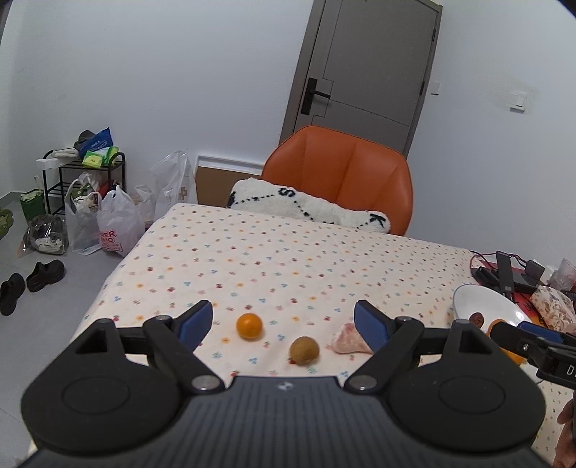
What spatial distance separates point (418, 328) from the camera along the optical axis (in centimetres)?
9.0

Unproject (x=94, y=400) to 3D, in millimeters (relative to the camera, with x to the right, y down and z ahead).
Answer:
(-45, 38, 43)

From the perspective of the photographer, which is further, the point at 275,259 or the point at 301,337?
the point at 275,259

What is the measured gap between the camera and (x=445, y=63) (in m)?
1.23

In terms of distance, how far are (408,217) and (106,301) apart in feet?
2.48

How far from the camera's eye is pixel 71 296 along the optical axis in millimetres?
1019

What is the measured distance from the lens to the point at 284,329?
270 mm

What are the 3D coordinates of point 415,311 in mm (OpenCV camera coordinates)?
(183, 100, 336)

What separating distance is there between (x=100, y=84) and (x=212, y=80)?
0.81m

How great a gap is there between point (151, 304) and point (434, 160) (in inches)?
65.90

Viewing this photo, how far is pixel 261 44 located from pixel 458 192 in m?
1.41

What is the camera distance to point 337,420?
1.84 inches

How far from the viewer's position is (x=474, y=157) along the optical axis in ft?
3.55

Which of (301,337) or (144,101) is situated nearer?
(301,337)

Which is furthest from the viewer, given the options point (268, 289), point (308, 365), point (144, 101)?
point (144, 101)

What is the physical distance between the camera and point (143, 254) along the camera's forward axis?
320 millimetres

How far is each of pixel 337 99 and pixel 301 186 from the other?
99.3 cm

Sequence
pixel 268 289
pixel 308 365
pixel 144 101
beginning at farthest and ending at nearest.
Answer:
pixel 144 101, pixel 268 289, pixel 308 365

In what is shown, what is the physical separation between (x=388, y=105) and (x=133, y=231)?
175.6cm

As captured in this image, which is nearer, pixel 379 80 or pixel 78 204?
pixel 78 204

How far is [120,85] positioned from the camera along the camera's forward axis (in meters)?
1.27

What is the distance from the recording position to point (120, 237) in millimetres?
1259

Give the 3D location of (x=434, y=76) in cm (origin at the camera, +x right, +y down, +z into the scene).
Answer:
(101.7, -112.0, 135.7)
